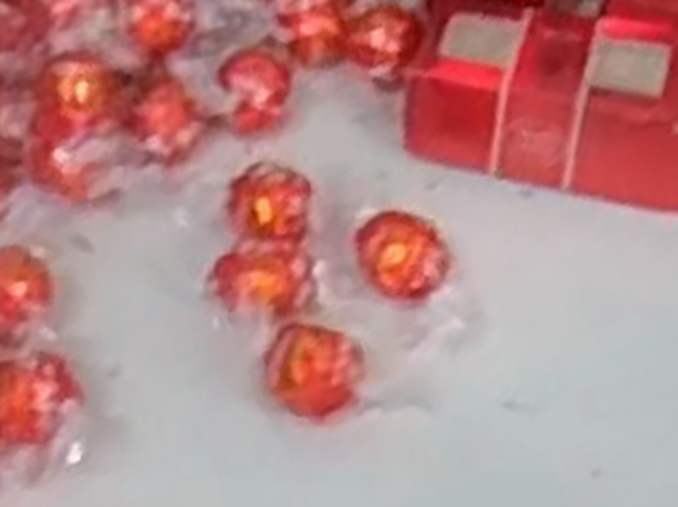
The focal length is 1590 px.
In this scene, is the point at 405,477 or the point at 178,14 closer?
the point at 405,477

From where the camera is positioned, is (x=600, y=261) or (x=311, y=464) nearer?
(x=311, y=464)

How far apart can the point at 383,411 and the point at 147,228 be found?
111 mm

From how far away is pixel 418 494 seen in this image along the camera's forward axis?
46.8 centimetres

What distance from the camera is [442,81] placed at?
540 millimetres

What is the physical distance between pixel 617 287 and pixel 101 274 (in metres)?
0.172

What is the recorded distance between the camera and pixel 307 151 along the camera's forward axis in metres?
0.567

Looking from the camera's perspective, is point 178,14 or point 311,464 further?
point 178,14

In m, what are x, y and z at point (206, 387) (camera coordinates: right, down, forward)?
(-0.042, 0.042, 0.502)

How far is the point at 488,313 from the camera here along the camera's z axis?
0.516 m

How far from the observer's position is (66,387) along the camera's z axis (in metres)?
0.482

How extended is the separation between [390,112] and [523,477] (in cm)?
15.5

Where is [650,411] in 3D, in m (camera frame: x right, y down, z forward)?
(0.097, 0.049, 0.490)

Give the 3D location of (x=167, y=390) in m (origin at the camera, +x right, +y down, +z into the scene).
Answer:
(-0.054, 0.043, 0.504)

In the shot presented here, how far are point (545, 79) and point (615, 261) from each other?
6.6cm

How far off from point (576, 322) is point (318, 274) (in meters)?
0.085

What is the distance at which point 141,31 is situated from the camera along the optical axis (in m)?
0.552

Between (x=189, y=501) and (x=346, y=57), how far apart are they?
0.183 meters

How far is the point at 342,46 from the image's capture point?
577 millimetres

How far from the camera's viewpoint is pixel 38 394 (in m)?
0.478

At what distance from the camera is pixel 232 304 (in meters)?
0.500
